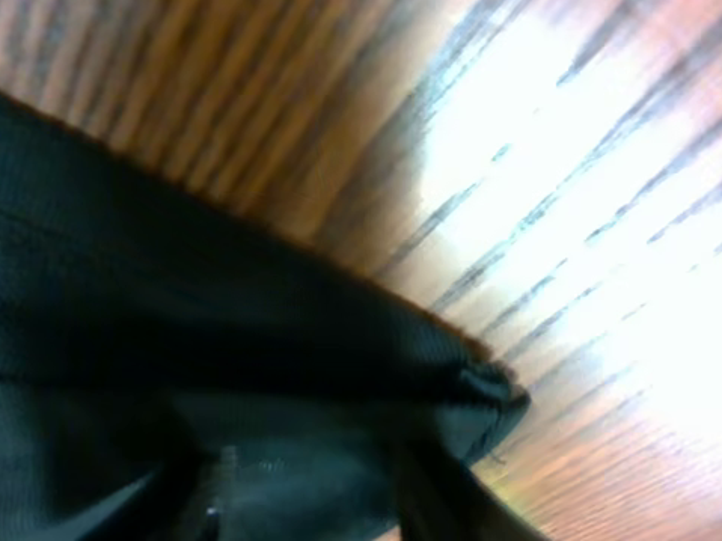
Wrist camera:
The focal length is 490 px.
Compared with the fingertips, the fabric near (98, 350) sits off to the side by 3.2 cm to the left.
